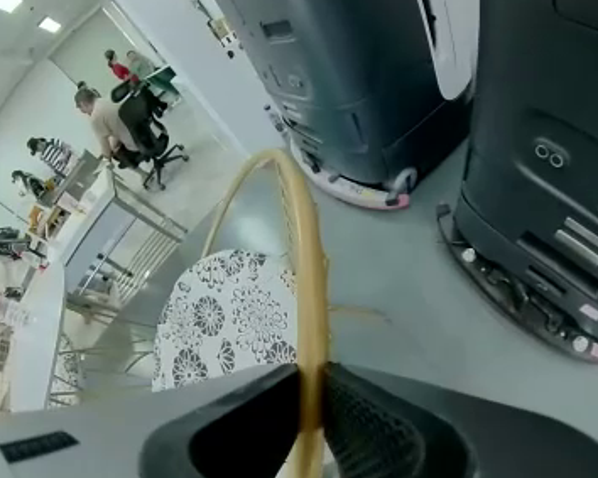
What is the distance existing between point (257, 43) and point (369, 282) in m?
0.807

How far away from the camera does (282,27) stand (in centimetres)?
51.1

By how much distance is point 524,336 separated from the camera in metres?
0.492

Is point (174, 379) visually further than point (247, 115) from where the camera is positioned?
No

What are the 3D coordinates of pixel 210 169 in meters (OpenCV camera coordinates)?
(-0.823, -0.639, 2.282)

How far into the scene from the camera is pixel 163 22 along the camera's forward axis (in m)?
0.736

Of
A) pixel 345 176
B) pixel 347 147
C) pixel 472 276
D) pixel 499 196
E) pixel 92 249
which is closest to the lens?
pixel 499 196

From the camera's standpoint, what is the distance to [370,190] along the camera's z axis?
0.893 m

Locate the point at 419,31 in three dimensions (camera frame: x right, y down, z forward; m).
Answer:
(0.303, -0.540, 0.513)

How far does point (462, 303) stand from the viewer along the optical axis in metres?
0.622

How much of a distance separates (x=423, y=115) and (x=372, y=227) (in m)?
0.408

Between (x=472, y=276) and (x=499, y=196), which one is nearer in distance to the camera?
(x=499, y=196)

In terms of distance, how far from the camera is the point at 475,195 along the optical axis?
0.479 metres

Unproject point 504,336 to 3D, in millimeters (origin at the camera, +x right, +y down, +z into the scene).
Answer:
(525, 254, 522)

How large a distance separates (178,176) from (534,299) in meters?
2.927

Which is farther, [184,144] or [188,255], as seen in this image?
[184,144]

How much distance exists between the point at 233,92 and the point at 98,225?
976 millimetres

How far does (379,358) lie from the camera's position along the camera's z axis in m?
0.669

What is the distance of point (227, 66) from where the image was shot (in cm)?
94.7

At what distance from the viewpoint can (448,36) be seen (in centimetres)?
55.1

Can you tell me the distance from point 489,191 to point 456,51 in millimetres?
524

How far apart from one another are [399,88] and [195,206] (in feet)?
6.240

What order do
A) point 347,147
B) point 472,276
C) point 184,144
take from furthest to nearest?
point 184,144 > point 347,147 > point 472,276
